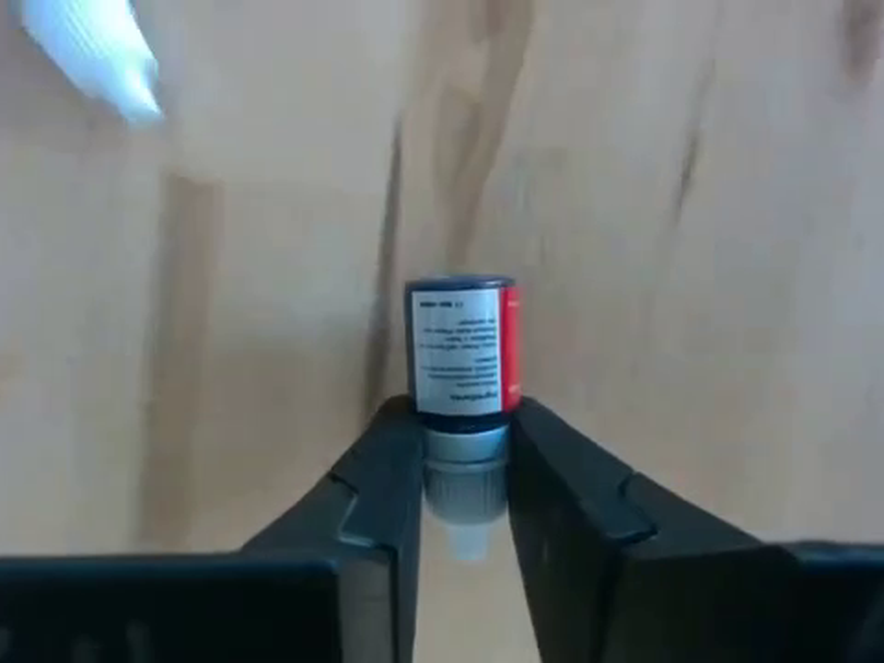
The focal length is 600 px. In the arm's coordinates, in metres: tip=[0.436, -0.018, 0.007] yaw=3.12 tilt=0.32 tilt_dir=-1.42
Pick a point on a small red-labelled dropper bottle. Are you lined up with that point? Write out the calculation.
Small red-labelled dropper bottle: pixel (463, 350)
Where the gripper would land: (474, 431)
Error right in the image ~ -0.002 m
Error up in the image ~ 0.016 m
Image right, in the arm's axes = (cos(yaw), sin(yaw)) = (cos(3.12), sin(3.12)) = (-1.000, 0.022)
Image up, in the arm's axes = (-sin(yaw), cos(yaw)) = (-0.022, -1.000)
Move = error right * image right + error up * image up = -0.002 * (-1.000, 0.022) + 0.016 * (-0.022, -1.000) = (0.002, -0.016) m
Target = tip + move = (0.436, -0.018) + (0.002, -0.016) = (0.438, -0.034) m
Length of the move = sqrt(0.002**2 + (-0.016)**2) = 0.016 m
Lined up (within 0.02 m)? 0.016 < 0.02, so yes
